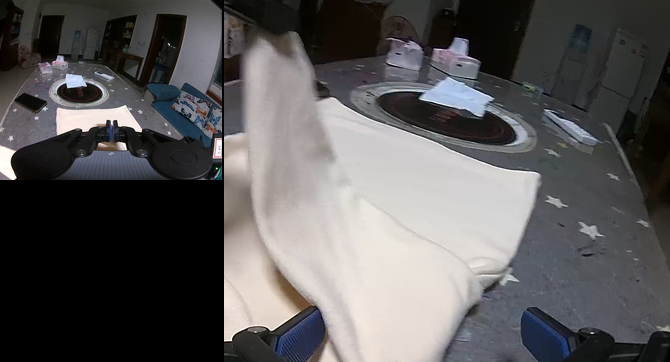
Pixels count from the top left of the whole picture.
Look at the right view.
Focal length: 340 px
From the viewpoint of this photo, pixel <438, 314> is 16.2 cm away.
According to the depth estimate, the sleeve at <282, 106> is 15.9 cm from the camera.
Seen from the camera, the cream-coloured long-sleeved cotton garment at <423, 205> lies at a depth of 27.3 cm.
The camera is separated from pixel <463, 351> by 16.8 cm.
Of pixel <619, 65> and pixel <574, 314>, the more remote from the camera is pixel <619, 65>.
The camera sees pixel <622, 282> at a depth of 26.5 cm.
